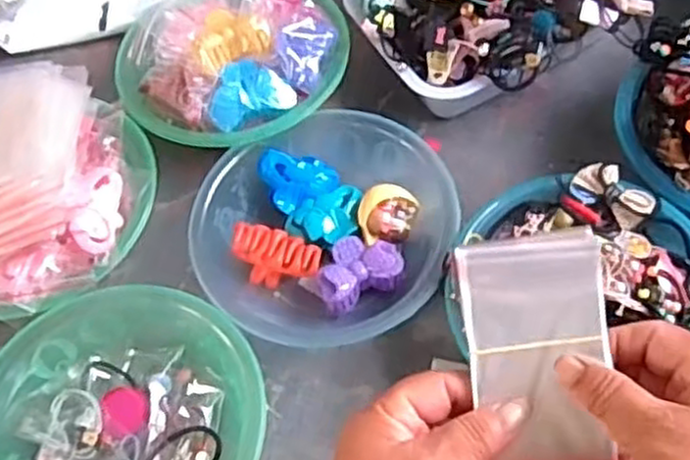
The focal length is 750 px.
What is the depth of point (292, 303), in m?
0.673
